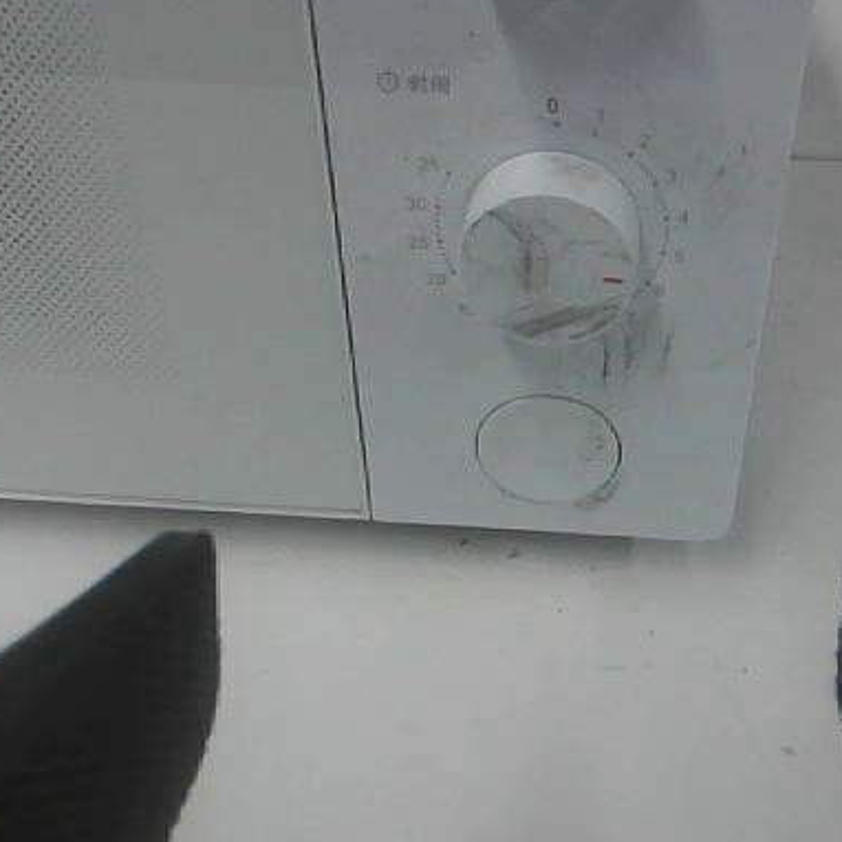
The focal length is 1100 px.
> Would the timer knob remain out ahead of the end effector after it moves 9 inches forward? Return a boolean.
False
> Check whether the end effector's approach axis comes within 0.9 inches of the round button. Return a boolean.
False
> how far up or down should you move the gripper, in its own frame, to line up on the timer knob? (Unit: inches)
up by 0.4
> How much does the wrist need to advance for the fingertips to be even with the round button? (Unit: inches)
5.5
